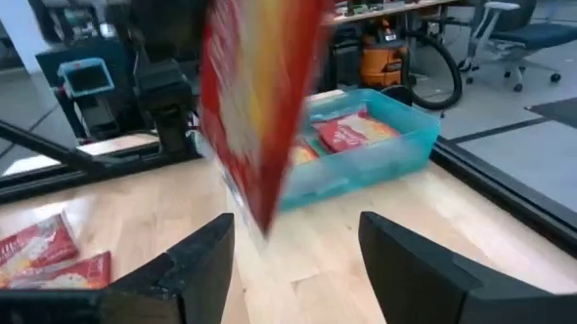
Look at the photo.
(1) Q: fingertip offset to the red popcorn packet near (41, 246) in gripper frame? Measure in mm. Just the number. Positive means left and down and forward.
Solution: 289, 168, 233
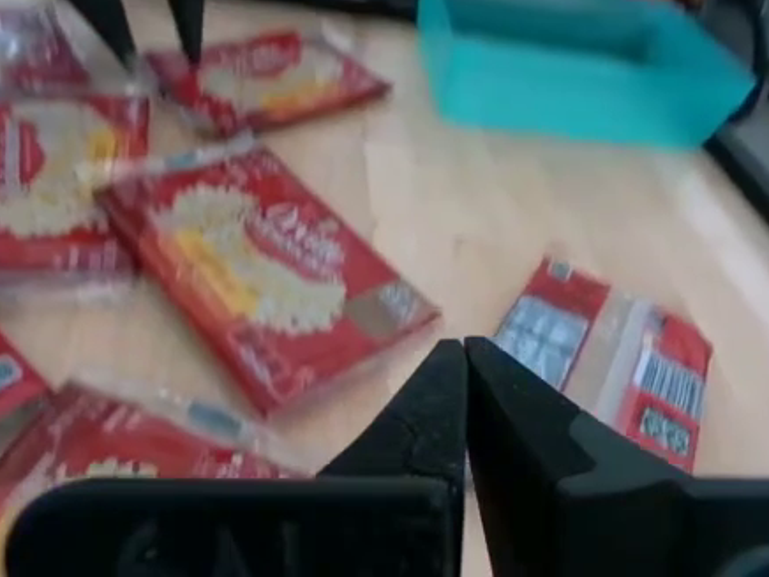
(2) Q: fingertip offset to the red packet near (277, 80) in gripper frame? Measure in mm. Just the number. Count left and down and forward as positive.
Solution: 103, -35, 336
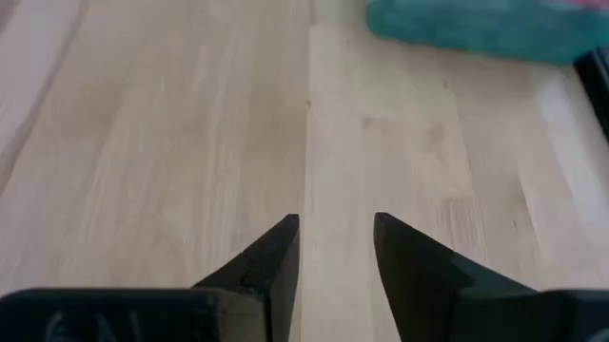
(3) Q: fingertip offset to the teal basket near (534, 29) in gripper frame? Measure in mm. Just the number. Use signs: + is left and down and forward.
Solution: -201, -81, 216
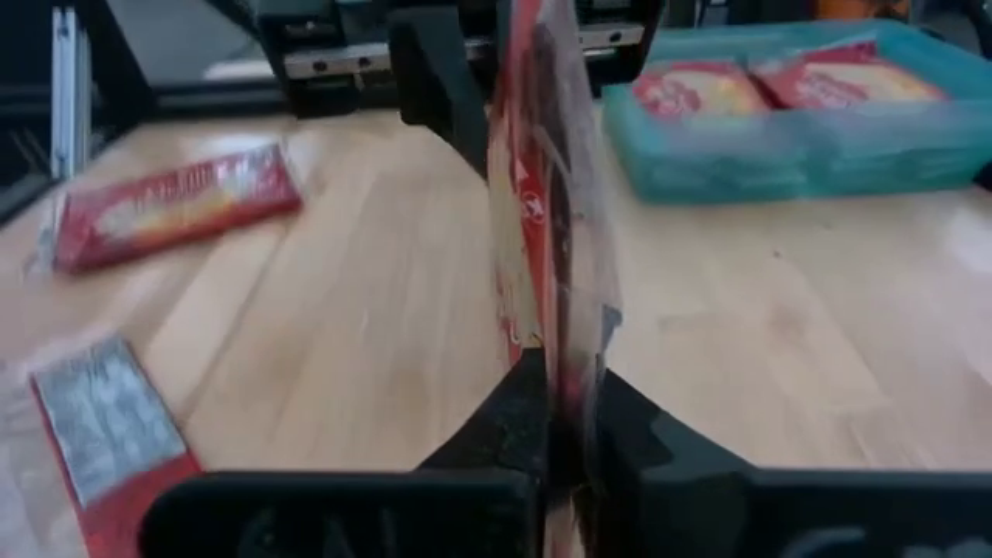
(4) Q: fingertip offset to the teal basket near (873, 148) in gripper frame? Measure in mm. Just the number. Count left and down and forward as positive.
Solution: -220, -26, 220
